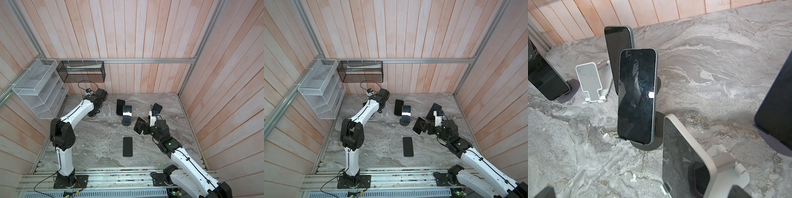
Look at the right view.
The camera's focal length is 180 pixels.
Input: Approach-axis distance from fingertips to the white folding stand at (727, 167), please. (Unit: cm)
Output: approximately 11 cm
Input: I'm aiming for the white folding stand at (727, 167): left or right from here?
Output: right
